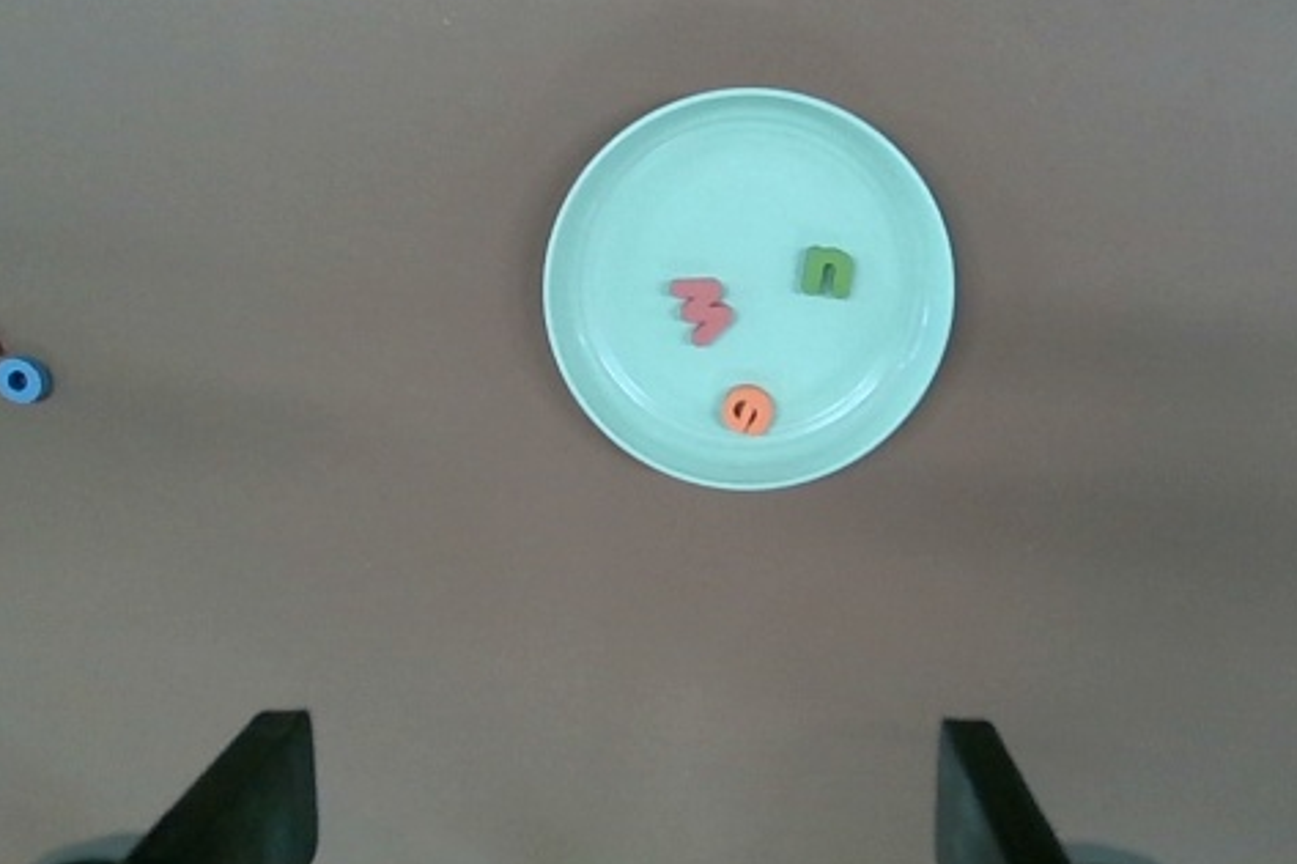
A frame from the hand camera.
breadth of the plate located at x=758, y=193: 19.7 cm
